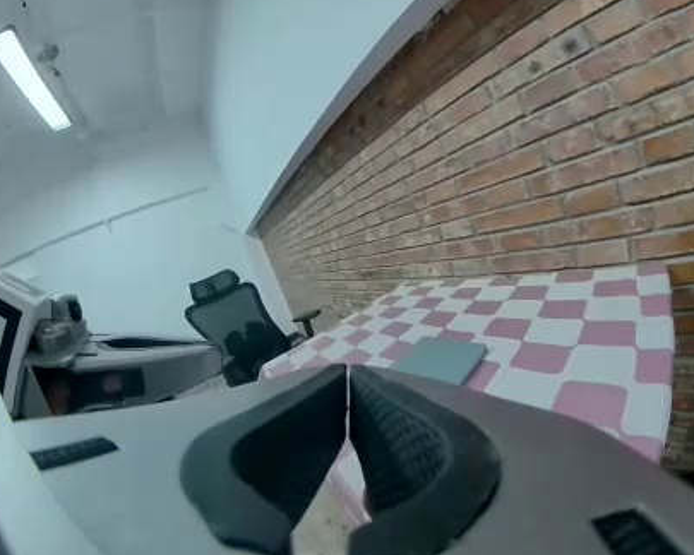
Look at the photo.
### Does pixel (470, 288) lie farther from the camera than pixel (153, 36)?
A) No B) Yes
A)

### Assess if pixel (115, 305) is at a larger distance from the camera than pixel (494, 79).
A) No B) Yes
B)

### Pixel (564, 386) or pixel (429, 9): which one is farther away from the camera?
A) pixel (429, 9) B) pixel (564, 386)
A)

